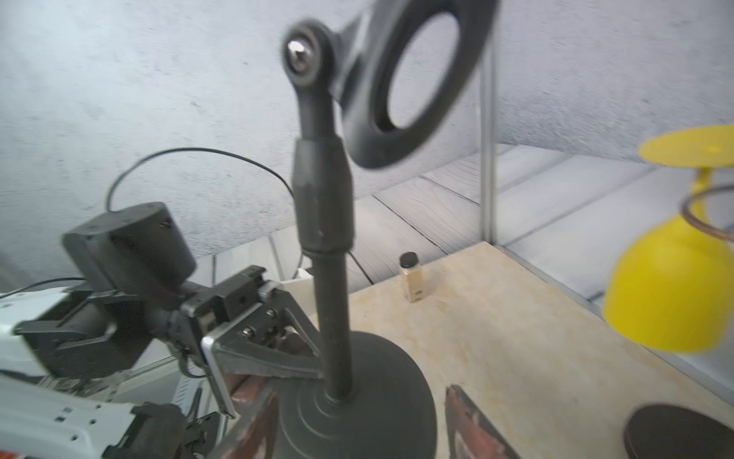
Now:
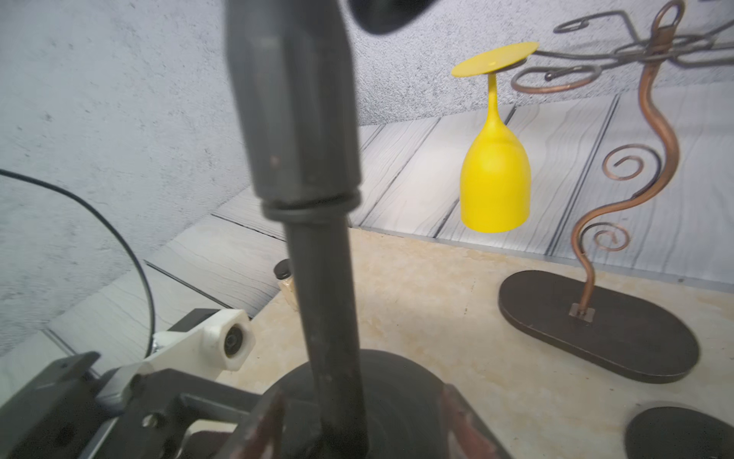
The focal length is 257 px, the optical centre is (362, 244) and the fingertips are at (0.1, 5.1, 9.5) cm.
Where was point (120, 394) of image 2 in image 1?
[266, 293]
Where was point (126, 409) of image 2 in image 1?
[266, 302]
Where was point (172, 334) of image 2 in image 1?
[305, 273]
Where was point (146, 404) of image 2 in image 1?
[273, 304]
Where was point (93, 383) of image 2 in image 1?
[259, 282]
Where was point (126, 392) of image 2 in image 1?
[268, 294]
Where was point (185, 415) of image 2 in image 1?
[285, 319]
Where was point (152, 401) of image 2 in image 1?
[275, 304]
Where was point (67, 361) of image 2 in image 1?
[255, 267]
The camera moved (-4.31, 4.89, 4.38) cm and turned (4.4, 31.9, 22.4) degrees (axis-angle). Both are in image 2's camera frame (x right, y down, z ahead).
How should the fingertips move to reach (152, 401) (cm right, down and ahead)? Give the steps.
Same point in image 1: (275, 304)
Lens distortion: small, but non-square pixels can throw off triangulation
Depth: about 10.6 cm
Right of the camera: about -8.7 cm
Down from the camera: about 6.0 cm
From the fingertips = (right, down, depth) - fingertips = (-8.7, 6.0, 10.6) - (0.1, 5.1, 9.5) = (-8.8, 0.9, 1.1) cm
Would closing now pinch that exact spot? no
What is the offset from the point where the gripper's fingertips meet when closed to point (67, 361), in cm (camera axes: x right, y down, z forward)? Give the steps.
Same point in image 1: (255, 267)
Lens distortion: small, but non-square pixels can throw off triangulation
Depth: about 10.1 cm
Right of the camera: about -11.6 cm
Down from the camera: about 4.3 cm
From the fingertips = (right, down, depth) - fingertips = (-11.6, 4.3, 10.1) - (0.1, 5.1, 9.5) = (-11.7, -0.8, 0.6) cm
Would closing now pinch that exact spot? no
